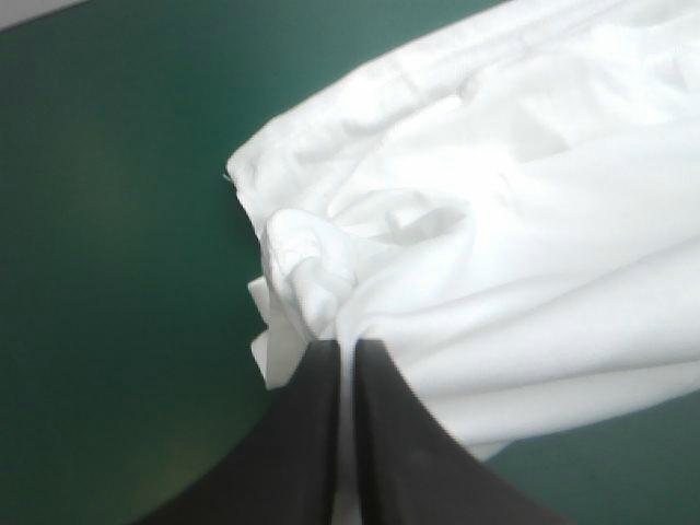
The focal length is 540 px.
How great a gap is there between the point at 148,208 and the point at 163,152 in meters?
0.036

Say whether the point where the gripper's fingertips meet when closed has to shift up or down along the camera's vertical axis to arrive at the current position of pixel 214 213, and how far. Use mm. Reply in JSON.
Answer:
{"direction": "up", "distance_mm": 44}

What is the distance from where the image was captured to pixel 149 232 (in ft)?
1.050

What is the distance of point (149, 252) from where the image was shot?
0.318m

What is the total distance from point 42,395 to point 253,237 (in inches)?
5.77

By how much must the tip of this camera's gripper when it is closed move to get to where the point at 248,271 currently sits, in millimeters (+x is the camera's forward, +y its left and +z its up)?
(191, 58, 10)

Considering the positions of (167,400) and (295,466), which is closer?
(295,466)

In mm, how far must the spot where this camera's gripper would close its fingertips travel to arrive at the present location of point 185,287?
214

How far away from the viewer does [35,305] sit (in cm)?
31.7

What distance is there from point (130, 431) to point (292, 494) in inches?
10.72

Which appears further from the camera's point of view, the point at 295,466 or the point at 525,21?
the point at 525,21

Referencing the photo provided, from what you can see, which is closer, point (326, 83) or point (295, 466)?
point (295, 466)

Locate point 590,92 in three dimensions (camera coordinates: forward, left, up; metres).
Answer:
(0.266, -0.119, 0.070)

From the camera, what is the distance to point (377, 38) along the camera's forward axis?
33.3 centimetres

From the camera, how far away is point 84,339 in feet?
1.020

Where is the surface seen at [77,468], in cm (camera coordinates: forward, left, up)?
(29.8, 14.6, -12.7)

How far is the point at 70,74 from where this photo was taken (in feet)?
1.131

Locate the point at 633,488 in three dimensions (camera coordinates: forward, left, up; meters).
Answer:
(0.258, -0.136, -0.120)

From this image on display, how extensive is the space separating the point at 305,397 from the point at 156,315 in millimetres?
243

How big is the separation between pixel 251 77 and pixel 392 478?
303 millimetres

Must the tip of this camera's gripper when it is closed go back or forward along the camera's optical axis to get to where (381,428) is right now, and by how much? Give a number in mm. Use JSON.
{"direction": "back", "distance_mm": 39}

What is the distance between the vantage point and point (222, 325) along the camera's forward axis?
1.007 ft

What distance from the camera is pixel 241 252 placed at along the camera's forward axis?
12.36 inches

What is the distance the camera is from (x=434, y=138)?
27.1 centimetres

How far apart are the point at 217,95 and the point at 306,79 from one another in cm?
5.6
